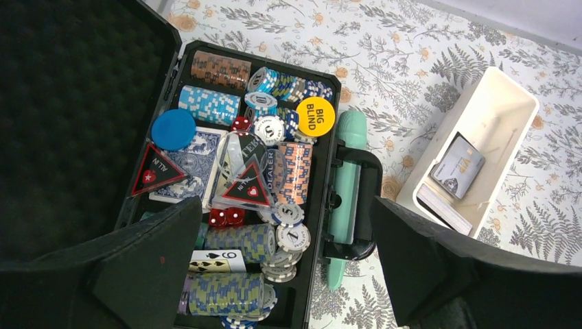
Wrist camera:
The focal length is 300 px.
the silver VIP card distance along gripper axis = 195 millimetres
TCP lateral offset to the silver VIP card = 244 millimetres right
